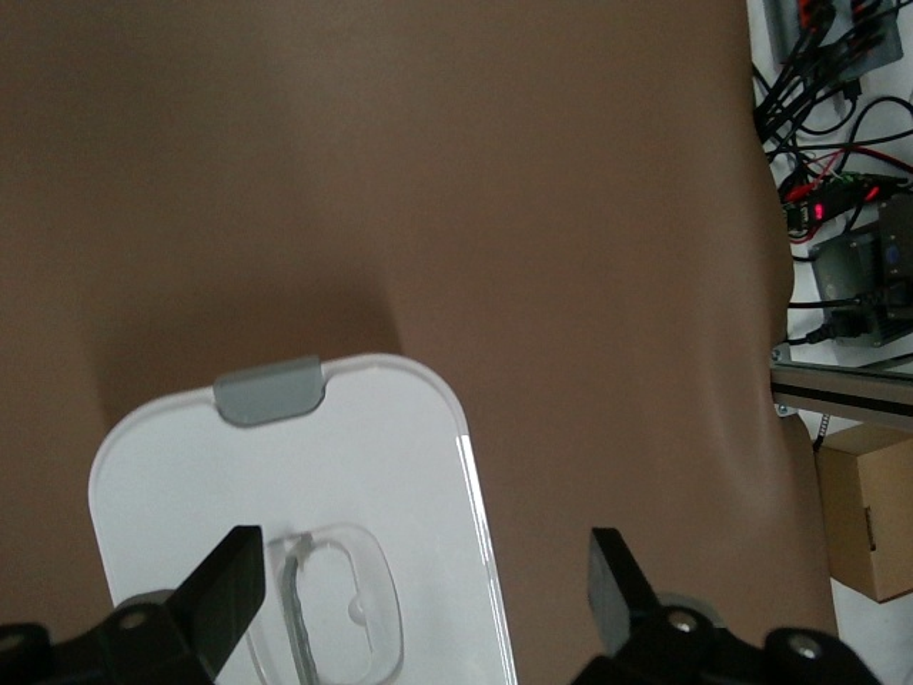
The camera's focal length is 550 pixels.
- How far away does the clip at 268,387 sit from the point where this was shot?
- 33.5 cm
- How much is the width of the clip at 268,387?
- 3.5 cm
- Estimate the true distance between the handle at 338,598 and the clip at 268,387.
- 14.4 cm
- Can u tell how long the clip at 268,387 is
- 6.6 cm
